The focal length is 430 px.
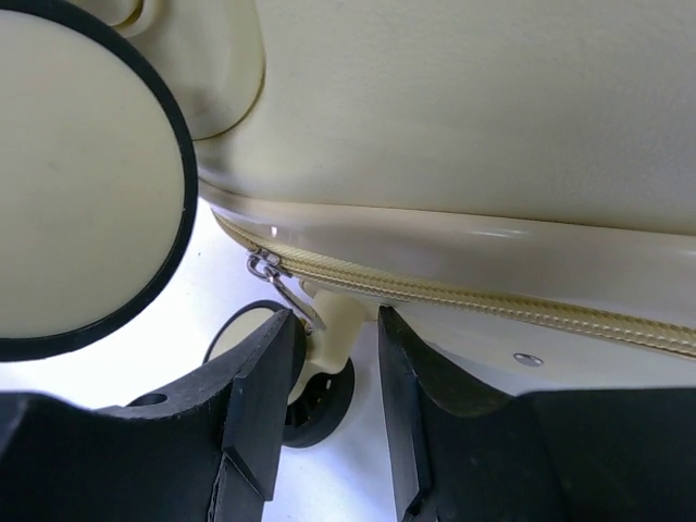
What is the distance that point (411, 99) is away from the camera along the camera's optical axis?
0.247 feet

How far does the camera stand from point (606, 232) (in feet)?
0.256

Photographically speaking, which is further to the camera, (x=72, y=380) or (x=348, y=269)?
(x=72, y=380)

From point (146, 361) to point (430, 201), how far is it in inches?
8.83

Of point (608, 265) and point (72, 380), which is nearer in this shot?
point (608, 265)

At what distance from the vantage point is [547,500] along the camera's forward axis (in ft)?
0.099

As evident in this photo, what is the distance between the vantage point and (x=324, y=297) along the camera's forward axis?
0.158 meters

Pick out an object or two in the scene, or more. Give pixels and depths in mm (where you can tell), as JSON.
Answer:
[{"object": "large wheel", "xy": [76, 184]}, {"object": "zipper", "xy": [488, 300], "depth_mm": 99}]

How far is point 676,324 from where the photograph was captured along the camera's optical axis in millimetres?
84

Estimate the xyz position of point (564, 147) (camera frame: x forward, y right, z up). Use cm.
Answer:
(7.1, 3.5, 1.9)

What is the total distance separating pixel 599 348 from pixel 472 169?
0.064 m

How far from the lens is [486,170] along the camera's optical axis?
8.0cm

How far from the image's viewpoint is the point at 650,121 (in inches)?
2.47

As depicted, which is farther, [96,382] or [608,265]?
[96,382]

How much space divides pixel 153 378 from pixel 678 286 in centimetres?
24.8

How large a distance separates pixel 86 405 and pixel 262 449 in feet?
0.708

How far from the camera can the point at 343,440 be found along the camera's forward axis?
0.189 metres

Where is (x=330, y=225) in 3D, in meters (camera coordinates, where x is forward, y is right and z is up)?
(0.103, -0.005, 0.008)
